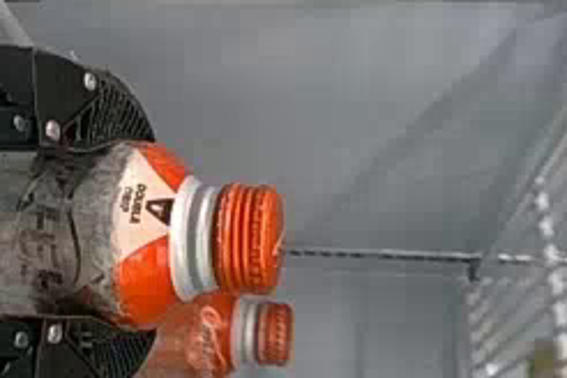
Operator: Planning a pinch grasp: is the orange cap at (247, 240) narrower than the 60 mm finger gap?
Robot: Yes
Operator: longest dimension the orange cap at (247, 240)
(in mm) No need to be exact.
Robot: 35
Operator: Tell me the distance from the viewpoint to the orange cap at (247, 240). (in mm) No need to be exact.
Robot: 163
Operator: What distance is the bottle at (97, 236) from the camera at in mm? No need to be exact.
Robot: 149
